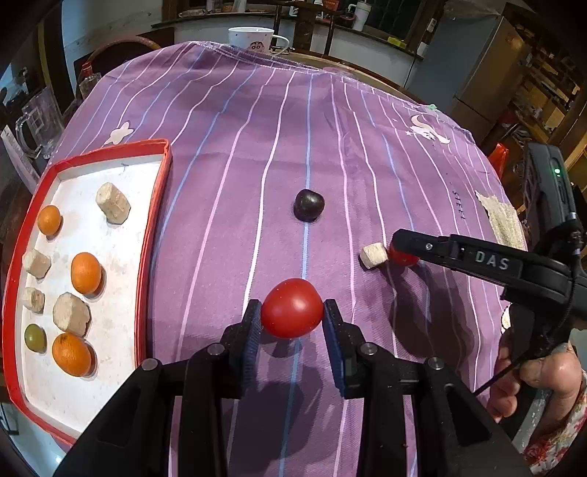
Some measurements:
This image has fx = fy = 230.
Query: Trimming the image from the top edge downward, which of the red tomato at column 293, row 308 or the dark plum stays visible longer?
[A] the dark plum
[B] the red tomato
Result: B
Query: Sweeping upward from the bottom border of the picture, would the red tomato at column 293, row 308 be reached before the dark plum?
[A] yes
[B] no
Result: A
